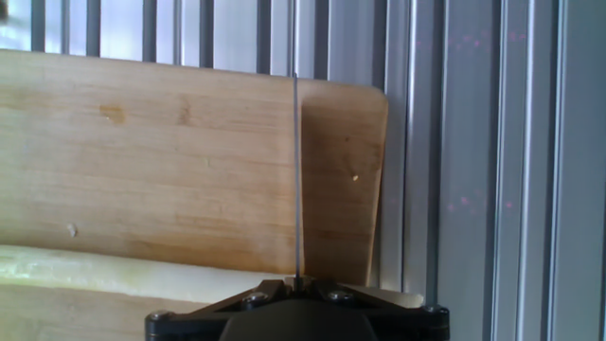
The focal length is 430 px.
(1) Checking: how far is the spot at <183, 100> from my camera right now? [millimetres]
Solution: The camera is 281 mm from the spot at <183, 100>.
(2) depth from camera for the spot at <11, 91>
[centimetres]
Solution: About 28.4 cm from the camera.
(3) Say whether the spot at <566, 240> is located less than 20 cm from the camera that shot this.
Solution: Nope.
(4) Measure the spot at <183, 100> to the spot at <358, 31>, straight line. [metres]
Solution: Around 0.126 m, point to point.
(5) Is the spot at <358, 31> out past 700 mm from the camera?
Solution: Nope.
